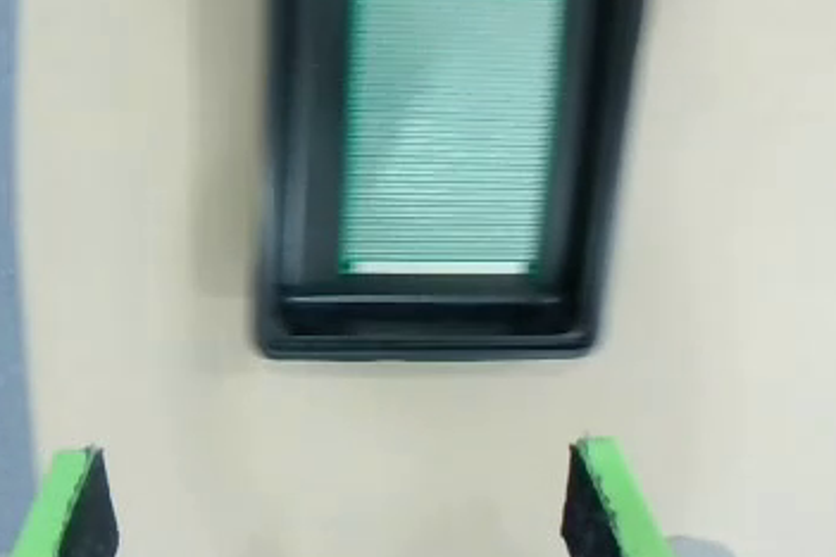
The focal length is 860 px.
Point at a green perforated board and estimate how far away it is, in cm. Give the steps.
Pixel: (451, 98)
Edges: (347, 122), (554, 129)
Span in the image = √((554 − 347)² + (129 − 122)²) = 207 px
Actual span ≈ 8.1 cm
Distance = focal length × actual span ÷ span in the image = 860 × 8.1 ÷ 207 = 33.7 cm
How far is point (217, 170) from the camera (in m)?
0.333
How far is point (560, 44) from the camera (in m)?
0.317
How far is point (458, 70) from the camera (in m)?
0.321
